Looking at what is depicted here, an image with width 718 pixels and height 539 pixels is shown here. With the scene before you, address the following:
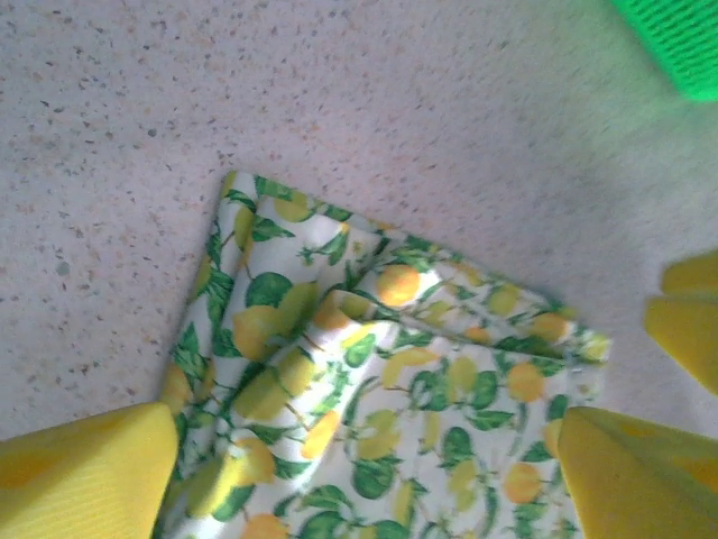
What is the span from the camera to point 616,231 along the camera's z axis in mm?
309

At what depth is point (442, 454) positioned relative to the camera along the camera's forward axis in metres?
0.21

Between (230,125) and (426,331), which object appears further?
(426,331)

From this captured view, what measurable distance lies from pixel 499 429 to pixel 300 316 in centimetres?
13.0

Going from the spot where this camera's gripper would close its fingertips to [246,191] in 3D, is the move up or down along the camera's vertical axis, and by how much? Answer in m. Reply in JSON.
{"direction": "up", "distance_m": 0.066}

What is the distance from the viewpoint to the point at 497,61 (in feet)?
0.83

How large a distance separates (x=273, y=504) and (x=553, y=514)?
158 mm

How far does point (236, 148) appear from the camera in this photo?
7.45 inches

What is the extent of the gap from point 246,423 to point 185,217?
8.7cm

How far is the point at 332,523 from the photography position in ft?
0.63

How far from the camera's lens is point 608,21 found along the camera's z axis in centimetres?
29.8

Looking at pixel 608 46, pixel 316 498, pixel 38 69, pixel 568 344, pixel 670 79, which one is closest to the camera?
pixel 38 69

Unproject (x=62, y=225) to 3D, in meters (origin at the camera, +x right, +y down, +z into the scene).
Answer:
(-0.111, -0.016, 0.162)

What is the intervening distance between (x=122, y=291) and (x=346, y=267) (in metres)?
0.09

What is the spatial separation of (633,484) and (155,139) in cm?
18.6

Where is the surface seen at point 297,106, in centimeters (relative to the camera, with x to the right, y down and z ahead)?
(-2.8, -7.5, 20.1)

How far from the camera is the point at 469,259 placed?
0.25 meters

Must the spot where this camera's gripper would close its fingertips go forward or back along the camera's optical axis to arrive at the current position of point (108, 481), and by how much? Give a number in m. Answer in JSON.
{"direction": "back", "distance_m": 0.023}

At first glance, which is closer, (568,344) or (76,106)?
(76,106)

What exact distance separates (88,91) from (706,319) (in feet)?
0.78

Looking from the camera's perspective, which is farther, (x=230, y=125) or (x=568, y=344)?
(x=568, y=344)

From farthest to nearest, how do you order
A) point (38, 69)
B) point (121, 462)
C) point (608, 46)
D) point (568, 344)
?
point (608, 46) → point (568, 344) → point (38, 69) → point (121, 462)

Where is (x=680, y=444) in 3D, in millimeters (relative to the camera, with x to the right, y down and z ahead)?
(54, 29, 72)

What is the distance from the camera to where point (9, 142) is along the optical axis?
0.15 m

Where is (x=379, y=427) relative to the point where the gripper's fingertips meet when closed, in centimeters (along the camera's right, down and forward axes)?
(0.8, 3.9, 10.8)

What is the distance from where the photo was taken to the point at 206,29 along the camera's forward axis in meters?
0.18

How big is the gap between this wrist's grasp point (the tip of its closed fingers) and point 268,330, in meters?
0.09
